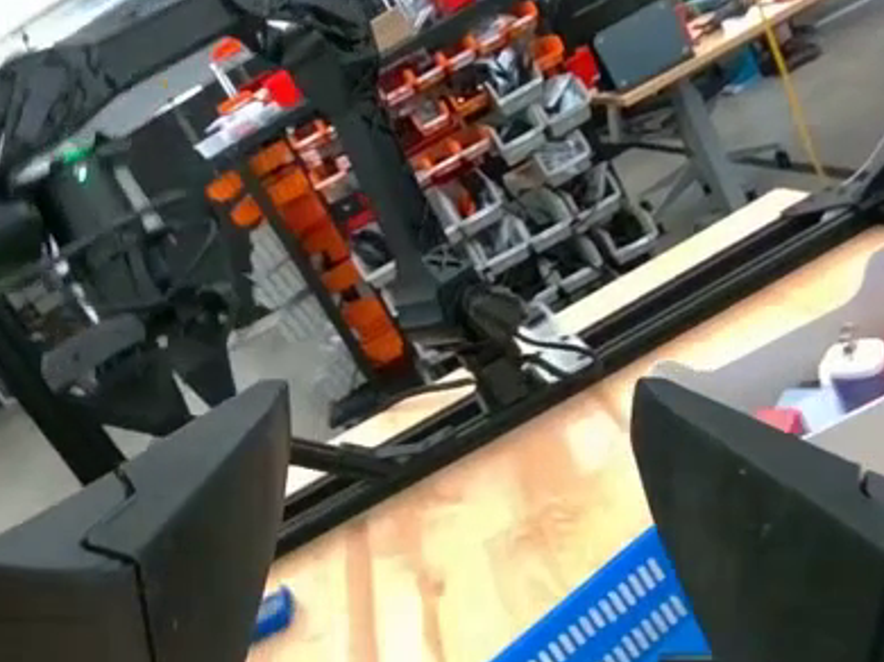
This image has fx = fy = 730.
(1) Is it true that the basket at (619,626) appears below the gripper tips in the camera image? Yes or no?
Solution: Yes.
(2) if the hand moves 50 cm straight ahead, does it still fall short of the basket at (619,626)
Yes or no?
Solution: No.
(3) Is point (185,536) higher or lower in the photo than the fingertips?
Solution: Lower.
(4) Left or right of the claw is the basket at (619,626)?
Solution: right
